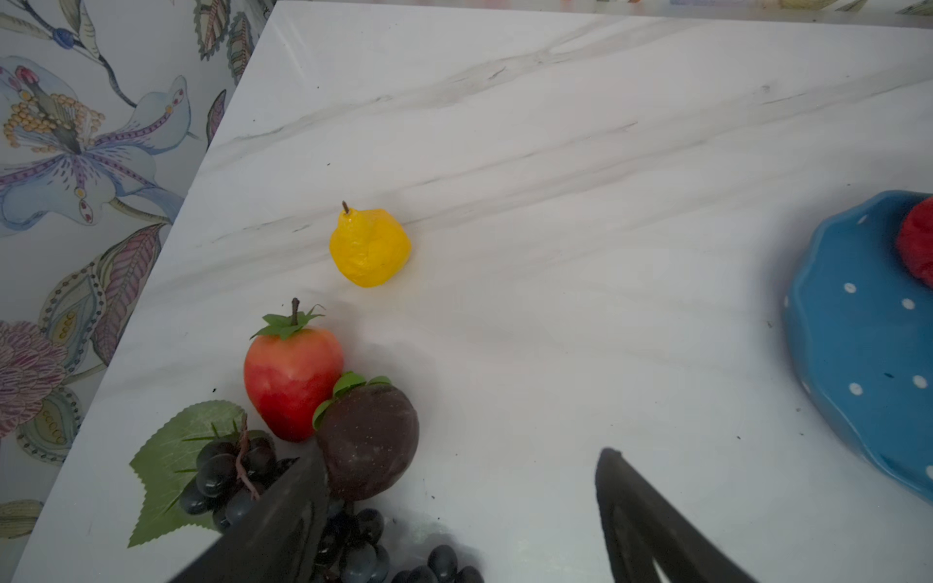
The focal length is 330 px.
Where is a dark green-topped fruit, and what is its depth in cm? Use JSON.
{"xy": [368, 444], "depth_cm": 17.7}
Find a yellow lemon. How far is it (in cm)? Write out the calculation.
Location: (370, 247)
Opposite edges: (332, 234), (408, 260)
Size in the image = √((408 - 332)² + (260 - 234)²) = 80 px
Real size ≈ 5.4 cm
Distance = focal length × real size / size in the image = 330 × 5.4 / 80 = 22.3 cm
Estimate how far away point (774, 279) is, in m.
0.232
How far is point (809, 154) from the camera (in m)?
0.259
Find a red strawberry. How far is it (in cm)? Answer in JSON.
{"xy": [293, 384], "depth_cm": 19.5}
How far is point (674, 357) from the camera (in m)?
0.223
